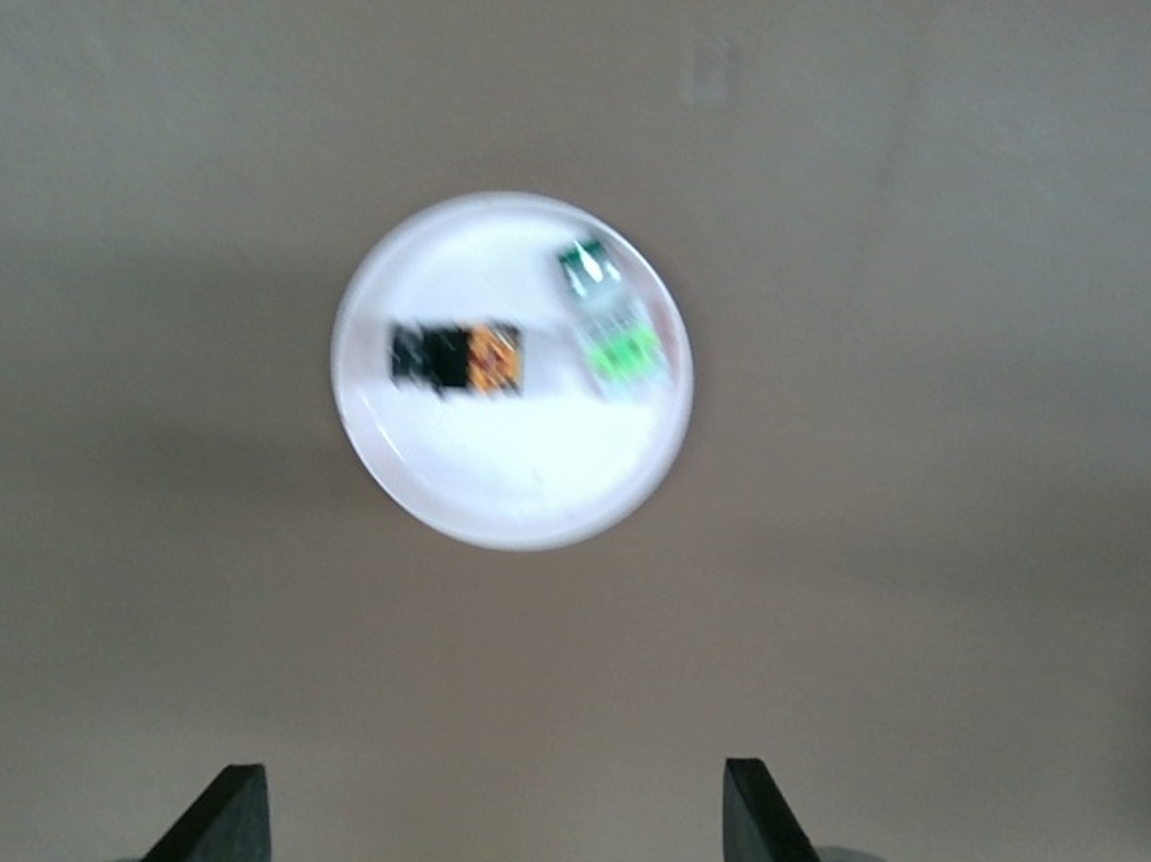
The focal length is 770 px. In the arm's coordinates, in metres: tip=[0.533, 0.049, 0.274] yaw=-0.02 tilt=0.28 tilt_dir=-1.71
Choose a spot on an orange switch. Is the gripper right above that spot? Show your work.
Orange switch: at (459, 359)
Spot straight below the gripper: (546, 418)
Offset right in the image ≈ -0.043 m
Offset up in the image ≈ 0.039 m
Image right, in the arm's axes = (cos(yaw), sin(yaw)) = (cos(-0.02), sin(-0.02)) = (1.000, -0.020)
Image up, in the arm's axes = (-sin(yaw), cos(yaw)) = (0.020, 1.000)
Move = offset right × image right + offset up × image up = -0.043 × (1.000, -0.020) + 0.039 × (0.020, 1.000) = (-0.042, 0.040) m
Goal = tip + move = (0.533, 0.049) + (-0.042, 0.040) = (0.491, 0.089) m
Length of the move = √((-0.042)² + 0.040²) = 0.058 m
Lined up (within 0.02 m)? 0.058 ≥ 0.02, so no
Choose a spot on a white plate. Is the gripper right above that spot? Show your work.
White plate: at (504, 488)
Spot straight below the gripper: (546, 418)
Offset right in the image ≈ -0.024 m
Offset up in the image ≈ -0.041 m
Image right, in the arm's axes = (cos(yaw), sin(yaw)) = (cos(-0.02), sin(-0.02)) = (1.000, -0.020)
Image up, in the arm's axes = (-sin(yaw), cos(yaw)) = (0.020, 1.000)
Move = offset right × image right + offset up × image up = -0.024 × (1.000, -0.020) + (-0.041) × (0.020, 1.000) = (-0.025, -0.041) m
Goal = tip + move = (0.533, 0.049) + (-0.025, -0.041) = (0.508, 0.008) m
Length of the move = √((-0.025)² + (-0.041)²) = 0.048 m
Lined up (within 0.02 m)? 0.048 ≥ 0.02, so no
